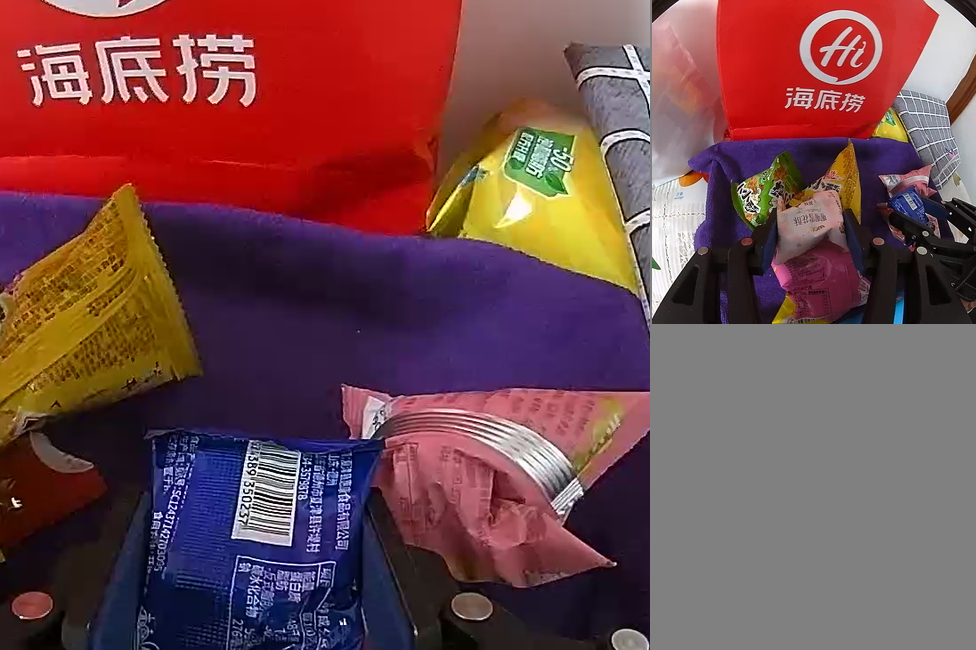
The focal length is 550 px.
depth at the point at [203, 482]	4.3 inches
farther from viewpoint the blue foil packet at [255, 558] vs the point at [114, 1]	the point at [114, 1]
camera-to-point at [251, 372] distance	7.6 inches
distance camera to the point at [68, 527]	5.9 inches
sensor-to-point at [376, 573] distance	3.6 inches
